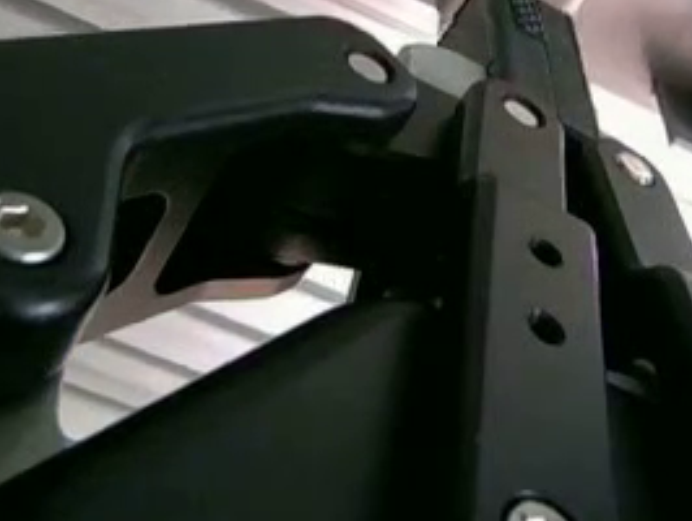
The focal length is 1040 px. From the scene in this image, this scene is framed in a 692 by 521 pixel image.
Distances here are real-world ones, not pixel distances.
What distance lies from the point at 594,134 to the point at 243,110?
51 mm

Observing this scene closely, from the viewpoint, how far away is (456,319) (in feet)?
0.29

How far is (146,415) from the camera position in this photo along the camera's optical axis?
0.07 m

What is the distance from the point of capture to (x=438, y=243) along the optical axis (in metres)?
0.11

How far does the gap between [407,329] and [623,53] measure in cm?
31.7

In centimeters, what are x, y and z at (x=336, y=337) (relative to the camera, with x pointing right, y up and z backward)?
(-0.1, -0.6, -8.6)

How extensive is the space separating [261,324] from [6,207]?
422 mm

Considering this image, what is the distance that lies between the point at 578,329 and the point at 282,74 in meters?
0.04

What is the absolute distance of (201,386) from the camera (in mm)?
78

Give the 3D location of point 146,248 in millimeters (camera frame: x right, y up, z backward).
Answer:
(-19, 1, -102)

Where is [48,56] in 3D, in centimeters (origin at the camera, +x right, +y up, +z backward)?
(-2.7, 1.9, -9.4)

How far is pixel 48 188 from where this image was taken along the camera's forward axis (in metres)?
0.08

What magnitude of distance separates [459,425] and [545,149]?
0.05m

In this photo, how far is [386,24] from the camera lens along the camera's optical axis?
391 mm

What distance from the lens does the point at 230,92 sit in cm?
10.0

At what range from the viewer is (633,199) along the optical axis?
120mm

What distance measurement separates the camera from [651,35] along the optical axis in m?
0.37
